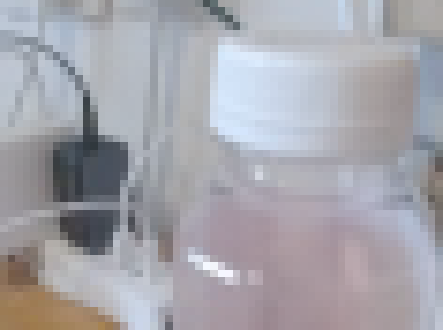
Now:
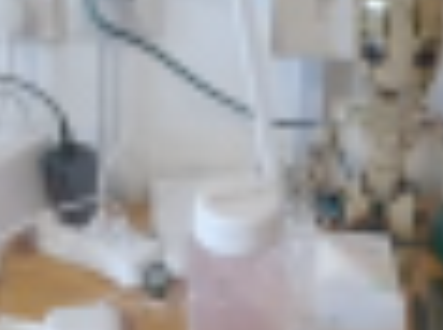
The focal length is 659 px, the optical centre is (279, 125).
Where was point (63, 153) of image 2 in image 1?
[83, 146]
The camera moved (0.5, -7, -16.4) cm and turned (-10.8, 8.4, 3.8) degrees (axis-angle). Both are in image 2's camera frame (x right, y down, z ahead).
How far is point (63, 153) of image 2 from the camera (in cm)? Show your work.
Same point in image 1: (83, 146)
Lens distortion: too large to triangulate
Depth by eye: about 51.2 cm
